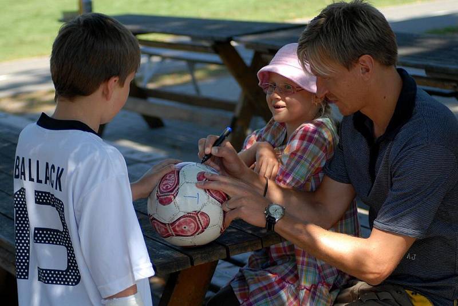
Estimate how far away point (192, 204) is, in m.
2.287
